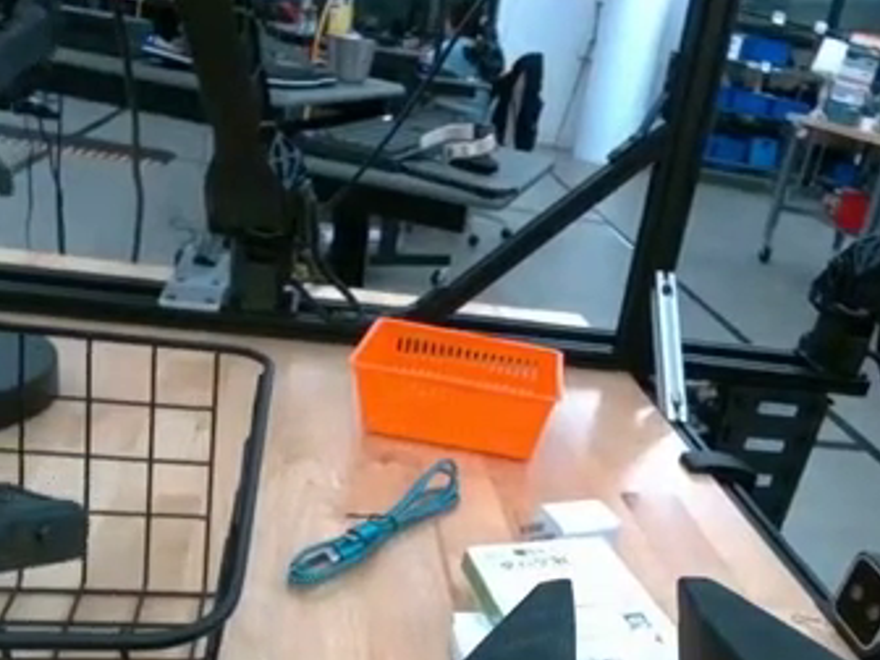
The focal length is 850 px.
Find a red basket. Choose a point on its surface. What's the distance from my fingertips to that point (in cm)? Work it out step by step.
Where the fingertips would meet: at (620, 604), depth ≈ 11.0 cm
Red basket: at (462, 391), depth ≈ 62.1 cm
Forward = object depth − fingertip depth = 62.1 − 11.0 = 51.1 cm
Right of the fingertips ≈ -6.8 cm
Down from the fingertips ≈ -6.6 cm
Distance = √(forward² + right² + down²) = √(51.1² + (-6.8)² + (-6.6)²) = 52.0 cm
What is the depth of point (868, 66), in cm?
432.1
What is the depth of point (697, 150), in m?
0.767
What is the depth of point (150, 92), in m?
1.212
